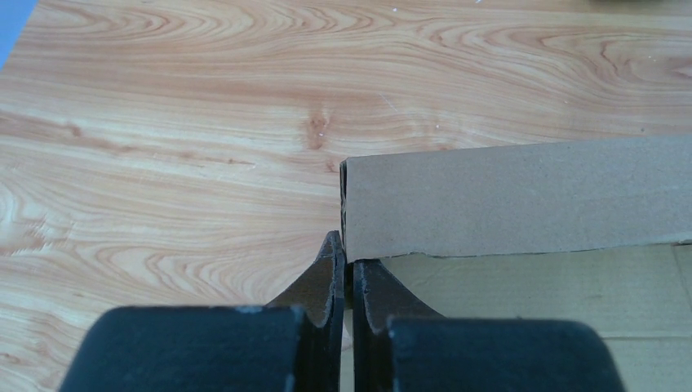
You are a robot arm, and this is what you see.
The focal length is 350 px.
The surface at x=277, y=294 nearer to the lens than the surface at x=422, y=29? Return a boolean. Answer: True
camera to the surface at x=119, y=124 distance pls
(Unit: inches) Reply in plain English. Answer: It's 11.4 inches away.
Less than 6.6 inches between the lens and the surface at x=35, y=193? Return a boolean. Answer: False
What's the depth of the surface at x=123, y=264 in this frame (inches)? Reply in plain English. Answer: Maybe 9.9 inches.
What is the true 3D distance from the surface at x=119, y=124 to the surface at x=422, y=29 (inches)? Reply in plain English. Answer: Approximately 10.1 inches.
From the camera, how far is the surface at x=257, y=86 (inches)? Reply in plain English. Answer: Around 10.9 inches.
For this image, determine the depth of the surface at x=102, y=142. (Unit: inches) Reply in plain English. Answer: It's roughly 11.3 inches from the lens.
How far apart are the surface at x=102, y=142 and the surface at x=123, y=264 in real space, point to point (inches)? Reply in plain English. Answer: They're about 4.2 inches apart.
